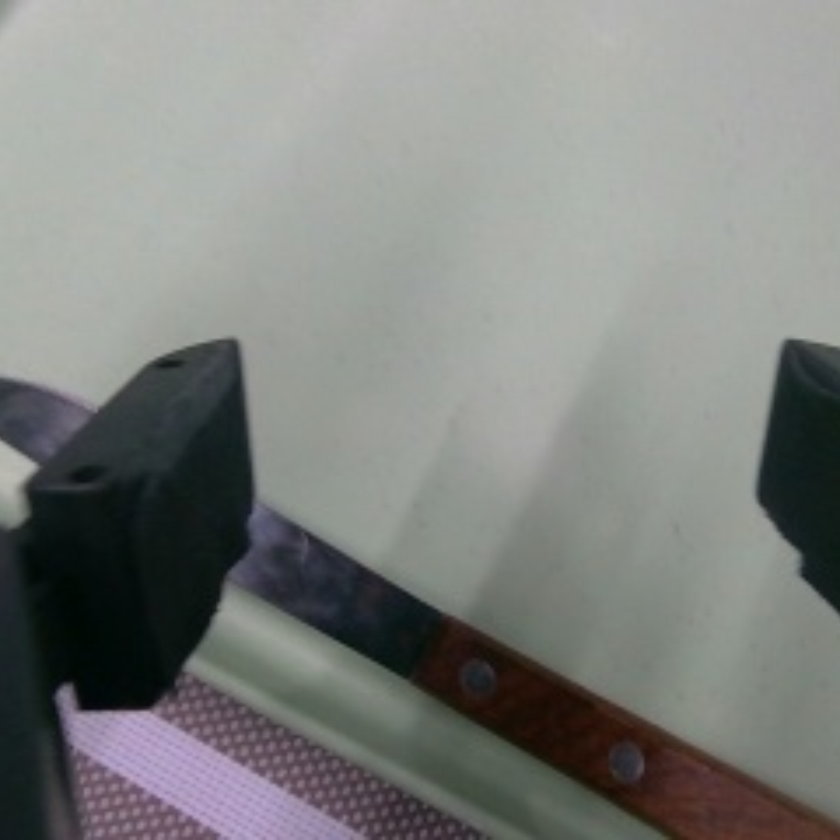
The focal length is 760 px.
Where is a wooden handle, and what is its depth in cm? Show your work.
Location: (631, 761)
Edge pixels: (610, 798), (649, 724)
Apparent size = √((649 - 610)² + (798 - 724)²) = 84 px
Physical size ≈ 1.4 cm
Depth = focal length × physical size / apparent size = 760 × 1.4 / 84 = 12.7 cm
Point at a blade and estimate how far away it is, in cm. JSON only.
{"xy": [292, 568], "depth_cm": 13.8}
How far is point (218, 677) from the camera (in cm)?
12.8
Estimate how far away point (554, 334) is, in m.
0.152
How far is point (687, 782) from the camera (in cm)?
13.1
